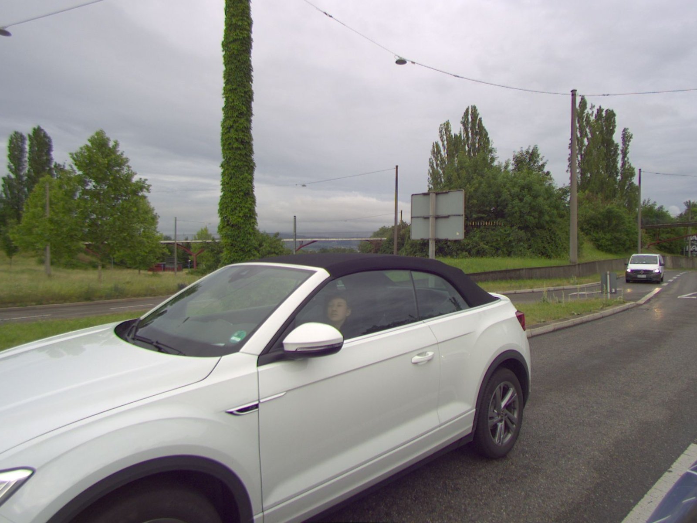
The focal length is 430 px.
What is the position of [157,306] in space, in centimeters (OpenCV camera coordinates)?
(-136, 31, 311)

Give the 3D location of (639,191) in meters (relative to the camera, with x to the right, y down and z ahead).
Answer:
(43.41, -10.00, 63.80)

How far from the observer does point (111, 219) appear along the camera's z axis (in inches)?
1108

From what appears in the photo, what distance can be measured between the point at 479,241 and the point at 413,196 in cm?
1941

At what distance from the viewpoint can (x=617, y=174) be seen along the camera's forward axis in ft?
249

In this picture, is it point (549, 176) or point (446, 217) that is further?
point (549, 176)

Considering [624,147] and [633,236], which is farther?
[624,147]

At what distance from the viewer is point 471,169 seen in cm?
3759

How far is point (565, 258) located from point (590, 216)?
18.5 metres

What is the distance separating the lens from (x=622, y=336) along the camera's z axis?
834 centimetres

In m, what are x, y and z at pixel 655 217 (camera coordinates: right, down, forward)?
(53.00, -7.31, 73.98)

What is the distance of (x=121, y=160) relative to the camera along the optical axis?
29.8m

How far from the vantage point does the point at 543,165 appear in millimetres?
36427

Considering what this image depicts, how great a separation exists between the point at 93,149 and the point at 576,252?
1291 inches

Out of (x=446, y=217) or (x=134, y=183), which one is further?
(x=134, y=183)

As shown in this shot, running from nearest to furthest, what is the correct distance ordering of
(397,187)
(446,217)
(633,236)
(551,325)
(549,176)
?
(551,325)
(446,217)
(549,176)
(397,187)
(633,236)

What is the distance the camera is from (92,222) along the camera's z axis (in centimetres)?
2931

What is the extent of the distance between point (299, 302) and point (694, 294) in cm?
2083

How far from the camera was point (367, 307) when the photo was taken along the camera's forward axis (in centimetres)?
410

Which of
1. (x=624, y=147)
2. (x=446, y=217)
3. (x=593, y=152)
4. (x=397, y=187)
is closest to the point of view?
(x=446, y=217)

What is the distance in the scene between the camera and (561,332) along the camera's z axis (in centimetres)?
885

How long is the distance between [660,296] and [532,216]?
1517 centimetres

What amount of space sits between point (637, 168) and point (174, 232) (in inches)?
2952
